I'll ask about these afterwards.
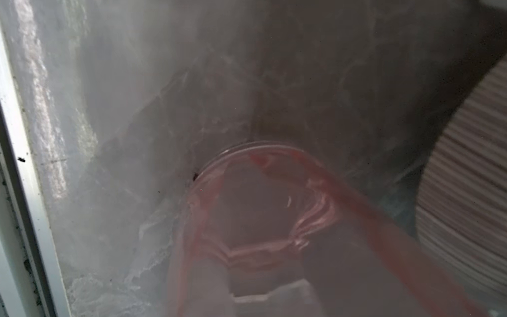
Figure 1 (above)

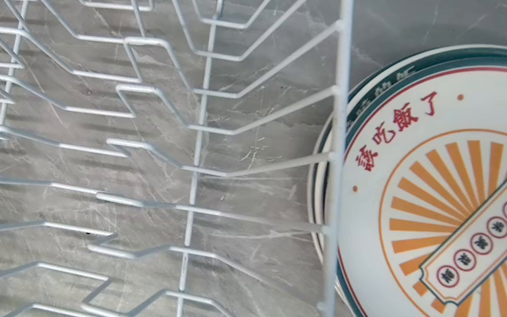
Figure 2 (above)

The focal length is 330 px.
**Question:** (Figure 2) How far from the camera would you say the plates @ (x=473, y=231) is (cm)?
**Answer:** 23.0cm.

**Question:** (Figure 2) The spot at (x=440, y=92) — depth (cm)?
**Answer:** 23.6cm.

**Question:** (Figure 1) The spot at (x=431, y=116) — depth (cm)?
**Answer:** 14.7cm or so.

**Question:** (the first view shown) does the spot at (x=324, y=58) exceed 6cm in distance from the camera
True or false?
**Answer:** true

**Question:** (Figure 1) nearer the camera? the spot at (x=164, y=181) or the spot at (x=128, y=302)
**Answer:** Looks like the spot at (x=164, y=181).

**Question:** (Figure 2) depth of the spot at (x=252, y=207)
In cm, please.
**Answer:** 24.6cm.

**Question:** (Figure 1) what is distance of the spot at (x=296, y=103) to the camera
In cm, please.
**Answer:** It's 12.9cm away.

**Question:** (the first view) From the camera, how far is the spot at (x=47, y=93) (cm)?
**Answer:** Its depth is about 10.0cm.

